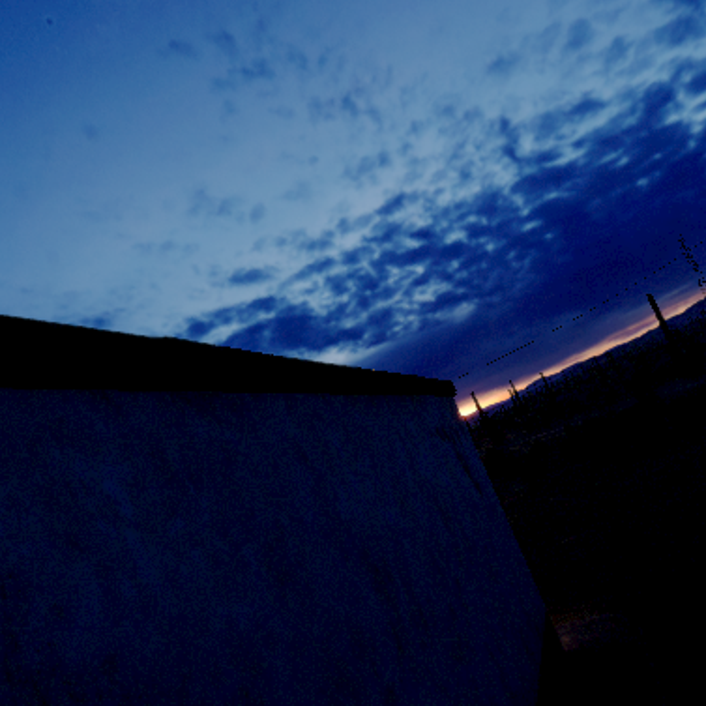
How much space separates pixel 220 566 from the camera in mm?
2893

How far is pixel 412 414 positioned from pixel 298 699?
479 cm

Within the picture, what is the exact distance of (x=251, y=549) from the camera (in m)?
3.18

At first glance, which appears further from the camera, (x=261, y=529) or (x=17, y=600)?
(x=261, y=529)

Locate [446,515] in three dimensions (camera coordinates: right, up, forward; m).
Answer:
(1.11, -1.95, 6.85)

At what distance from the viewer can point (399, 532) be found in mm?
5243

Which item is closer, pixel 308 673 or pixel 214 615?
pixel 214 615

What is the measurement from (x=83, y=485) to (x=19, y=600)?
52 centimetres

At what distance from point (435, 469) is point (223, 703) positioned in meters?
5.09

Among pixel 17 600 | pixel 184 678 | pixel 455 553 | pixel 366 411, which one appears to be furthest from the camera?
pixel 455 553

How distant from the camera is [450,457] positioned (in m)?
8.35

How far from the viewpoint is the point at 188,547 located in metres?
2.76

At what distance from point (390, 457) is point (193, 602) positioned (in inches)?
138

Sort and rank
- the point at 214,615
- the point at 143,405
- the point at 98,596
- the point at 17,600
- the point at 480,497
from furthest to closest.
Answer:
1. the point at 480,497
2. the point at 143,405
3. the point at 214,615
4. the point at 98,596
5. the point at 17,600

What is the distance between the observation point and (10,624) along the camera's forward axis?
6.23ft

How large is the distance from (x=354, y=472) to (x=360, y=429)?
2.16ft

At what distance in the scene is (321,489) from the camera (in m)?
4.24

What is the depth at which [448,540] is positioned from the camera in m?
6.48

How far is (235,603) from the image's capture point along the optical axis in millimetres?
2859

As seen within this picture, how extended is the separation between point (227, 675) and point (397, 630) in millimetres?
2035

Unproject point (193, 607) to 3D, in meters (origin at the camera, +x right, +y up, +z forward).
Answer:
(-0.69, -1.13, 2.61)

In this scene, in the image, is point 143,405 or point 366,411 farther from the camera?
point 366,411

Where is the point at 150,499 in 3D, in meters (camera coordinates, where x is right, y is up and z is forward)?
(-0.89, -0.67, 2.70)
